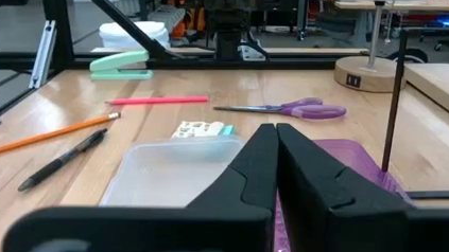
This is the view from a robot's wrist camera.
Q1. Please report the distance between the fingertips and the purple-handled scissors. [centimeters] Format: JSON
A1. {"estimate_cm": 44.9}

